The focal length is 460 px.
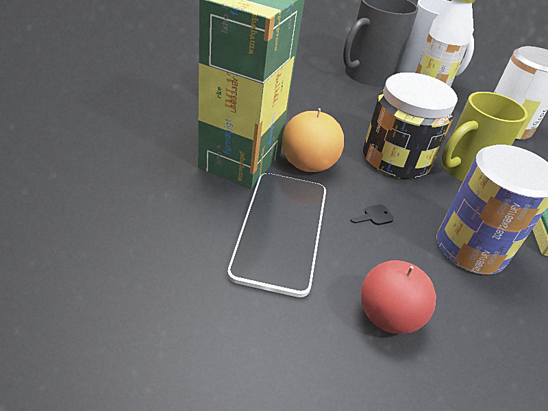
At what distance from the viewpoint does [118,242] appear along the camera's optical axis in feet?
1.431

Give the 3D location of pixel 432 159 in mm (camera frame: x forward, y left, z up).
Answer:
(552, -189, 54)

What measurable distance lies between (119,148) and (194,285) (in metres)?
0.220

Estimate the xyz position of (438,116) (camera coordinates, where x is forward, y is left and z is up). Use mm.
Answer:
(505, -180, 97)

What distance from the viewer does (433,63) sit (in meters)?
0.667

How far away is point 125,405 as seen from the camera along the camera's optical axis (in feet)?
1.072

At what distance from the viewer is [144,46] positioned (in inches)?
29.34

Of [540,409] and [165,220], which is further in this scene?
[165,220]

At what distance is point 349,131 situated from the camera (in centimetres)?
62.9

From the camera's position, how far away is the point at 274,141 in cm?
52.9

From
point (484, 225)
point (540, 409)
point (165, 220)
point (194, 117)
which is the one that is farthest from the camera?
point (194, 117)

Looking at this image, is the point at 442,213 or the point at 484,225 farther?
the point at 442,213

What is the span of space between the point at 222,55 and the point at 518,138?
1.502 feet

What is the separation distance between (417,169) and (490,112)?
0.125 m

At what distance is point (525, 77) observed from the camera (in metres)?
0.606

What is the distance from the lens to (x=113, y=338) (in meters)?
0.364

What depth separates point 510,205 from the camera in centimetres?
39.7

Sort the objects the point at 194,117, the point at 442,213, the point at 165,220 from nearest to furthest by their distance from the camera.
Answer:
the point at 165,220
the point at 442,213
the point at 194,117

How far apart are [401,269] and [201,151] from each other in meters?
0.255

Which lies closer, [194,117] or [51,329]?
[51,329]

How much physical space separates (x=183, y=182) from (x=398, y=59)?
1.344 ft

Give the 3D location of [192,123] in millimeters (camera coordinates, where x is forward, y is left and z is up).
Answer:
(598, 105, 106)
